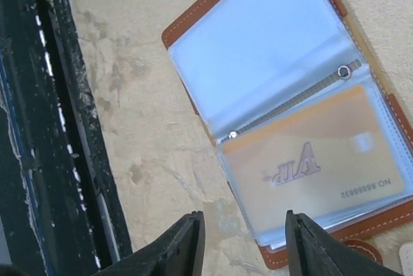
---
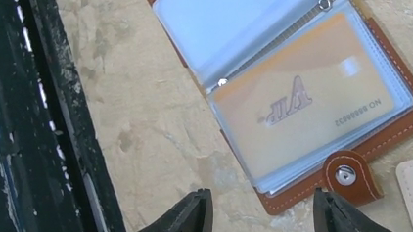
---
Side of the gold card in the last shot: right.
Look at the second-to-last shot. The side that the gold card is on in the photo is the right.
